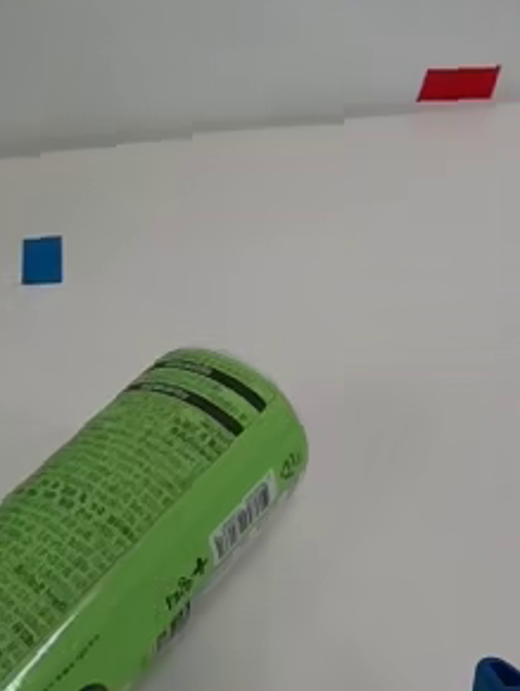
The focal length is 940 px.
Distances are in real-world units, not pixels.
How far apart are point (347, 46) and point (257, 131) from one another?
6.5cm

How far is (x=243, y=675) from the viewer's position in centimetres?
28.0

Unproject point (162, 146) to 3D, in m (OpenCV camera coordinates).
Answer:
(-0.054, -0.109, 0.525)

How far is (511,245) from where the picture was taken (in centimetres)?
45.9

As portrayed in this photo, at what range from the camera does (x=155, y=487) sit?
0.256 metres

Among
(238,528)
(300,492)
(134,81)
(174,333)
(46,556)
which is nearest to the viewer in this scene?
(46,556)

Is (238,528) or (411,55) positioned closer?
(238,528)

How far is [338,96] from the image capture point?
0.551 meters

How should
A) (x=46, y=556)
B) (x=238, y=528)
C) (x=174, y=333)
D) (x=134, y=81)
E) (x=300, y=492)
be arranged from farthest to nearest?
(x=134, y=81)
(x=174, y=333)
(x=300, y=492)
(x=238, y=528)
(x=46, y=556)

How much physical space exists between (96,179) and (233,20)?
0.361 ft

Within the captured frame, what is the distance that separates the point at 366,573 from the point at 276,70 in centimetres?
31.7

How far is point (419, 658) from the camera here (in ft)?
0.945

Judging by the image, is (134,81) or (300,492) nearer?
(300,492)

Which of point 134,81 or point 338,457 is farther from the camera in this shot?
point 134,81

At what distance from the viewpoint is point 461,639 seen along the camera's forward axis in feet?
0.963

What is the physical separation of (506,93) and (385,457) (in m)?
0.306

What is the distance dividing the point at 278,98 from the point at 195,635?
0.343 meters

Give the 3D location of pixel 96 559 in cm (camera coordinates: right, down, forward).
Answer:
(-4.3, 5.6, 23.8)

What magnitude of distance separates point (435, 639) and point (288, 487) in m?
0.066

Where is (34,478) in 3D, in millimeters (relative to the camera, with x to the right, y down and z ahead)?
(-65, 38, 263)

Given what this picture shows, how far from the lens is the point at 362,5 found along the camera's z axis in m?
0.520

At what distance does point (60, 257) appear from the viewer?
1.446ft

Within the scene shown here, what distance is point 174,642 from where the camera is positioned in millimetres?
287
